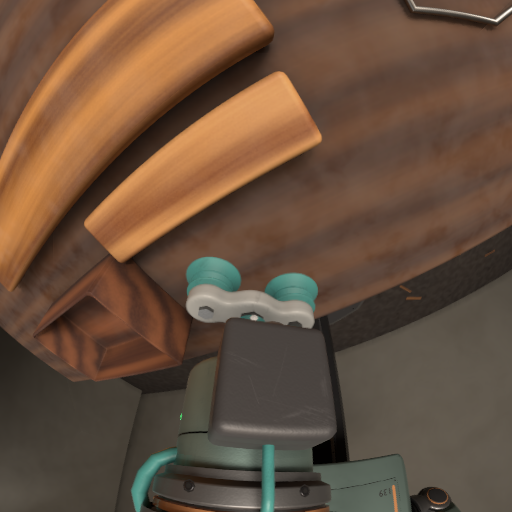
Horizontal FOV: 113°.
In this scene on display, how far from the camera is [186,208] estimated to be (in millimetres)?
197

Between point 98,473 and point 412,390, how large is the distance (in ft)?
8.922

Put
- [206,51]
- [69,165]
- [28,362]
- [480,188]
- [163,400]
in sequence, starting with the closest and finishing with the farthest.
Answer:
[206,51] < [69,165] < [480,188] < [28,362] < [163,400]

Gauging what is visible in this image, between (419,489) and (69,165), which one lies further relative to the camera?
(419,489)

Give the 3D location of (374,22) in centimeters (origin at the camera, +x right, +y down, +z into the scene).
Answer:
(8.5, -16.8, 11.8)

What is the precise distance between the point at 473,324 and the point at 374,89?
181.4cm

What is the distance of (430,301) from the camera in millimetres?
1420

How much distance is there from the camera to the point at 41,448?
1.183m

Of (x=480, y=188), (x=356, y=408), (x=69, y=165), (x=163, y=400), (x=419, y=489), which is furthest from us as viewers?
(x=163, y=400)

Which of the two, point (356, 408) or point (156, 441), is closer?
point (356, 408)

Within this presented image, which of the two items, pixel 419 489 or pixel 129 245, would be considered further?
pixel 419 489

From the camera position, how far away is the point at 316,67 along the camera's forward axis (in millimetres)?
146

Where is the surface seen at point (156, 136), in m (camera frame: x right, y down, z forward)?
(-0.079, -0.095, 0.181)

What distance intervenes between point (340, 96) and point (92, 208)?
0.245m

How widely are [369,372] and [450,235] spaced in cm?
159.6

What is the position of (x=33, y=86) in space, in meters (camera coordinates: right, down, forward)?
(-0.207, -0.158, 0.139)

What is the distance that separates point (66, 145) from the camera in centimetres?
15.3

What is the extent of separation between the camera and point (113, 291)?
0.219 metres

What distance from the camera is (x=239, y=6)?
0.332 ft

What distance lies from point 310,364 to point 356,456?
1.665m

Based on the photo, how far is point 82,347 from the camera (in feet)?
1.117

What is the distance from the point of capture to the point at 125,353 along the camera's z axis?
0.337m

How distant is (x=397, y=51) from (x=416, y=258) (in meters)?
0.207
